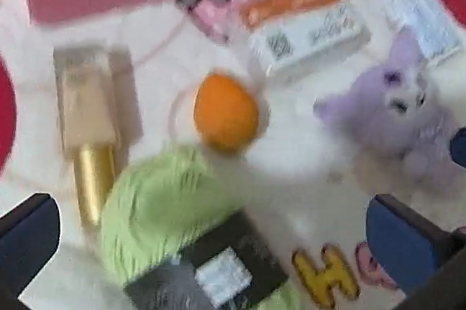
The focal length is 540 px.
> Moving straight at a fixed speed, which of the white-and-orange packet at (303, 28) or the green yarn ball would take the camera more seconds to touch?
the white-and-orange packet
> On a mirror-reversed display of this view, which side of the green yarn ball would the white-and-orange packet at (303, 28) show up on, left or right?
left
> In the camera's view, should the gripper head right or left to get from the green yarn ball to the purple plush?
right
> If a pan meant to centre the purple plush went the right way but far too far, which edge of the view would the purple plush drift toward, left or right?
left
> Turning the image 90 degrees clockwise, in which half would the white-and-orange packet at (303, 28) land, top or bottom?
bottom
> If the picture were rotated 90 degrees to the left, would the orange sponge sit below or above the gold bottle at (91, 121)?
above
